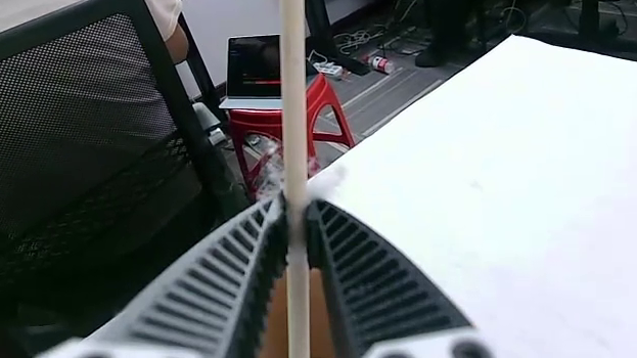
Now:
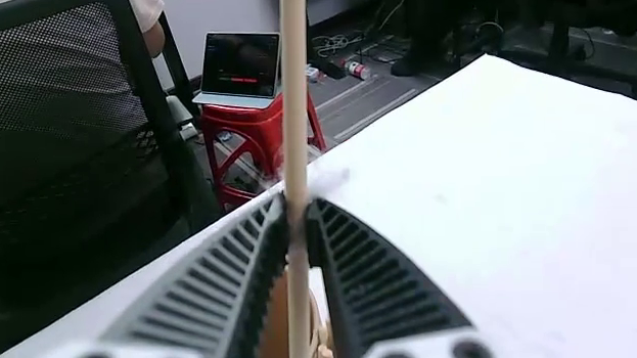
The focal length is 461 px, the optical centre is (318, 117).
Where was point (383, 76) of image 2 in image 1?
[408, 68]
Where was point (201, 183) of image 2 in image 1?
[234, 188]
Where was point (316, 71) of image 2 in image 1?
[340, 68]
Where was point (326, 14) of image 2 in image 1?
[346, 11]
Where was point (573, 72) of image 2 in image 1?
[607, 47]
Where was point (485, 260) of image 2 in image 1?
[526, 246]
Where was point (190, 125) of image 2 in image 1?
[218, 130]
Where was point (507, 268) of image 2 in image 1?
[550, 253]
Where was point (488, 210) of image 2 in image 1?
[526, 194]
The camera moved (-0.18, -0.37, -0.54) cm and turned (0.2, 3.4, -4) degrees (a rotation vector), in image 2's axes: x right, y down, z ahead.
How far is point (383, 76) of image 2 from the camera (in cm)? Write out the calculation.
In image 1: (408, 68)
Lens distortion: small
Corrected for the turn = (408, 68) rotated by (-0.2, -3.4, 4) degrees = (383, 75)
Shift in y = 75 - 76 = -1 px, too small to triangulate
Estimated depth ~ 221.9 cm
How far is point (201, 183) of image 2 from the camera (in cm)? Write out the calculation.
In image 1: (234, 188)
Lens distortion: small
Corrected for the turn = (234, 188) rotated by (-0.2, -3.4, 4) degrees = (200, 184)
Shift in x = 200 - 201 = -1 px, too small to triangulate
Estimated depth ~ 91.4 cm
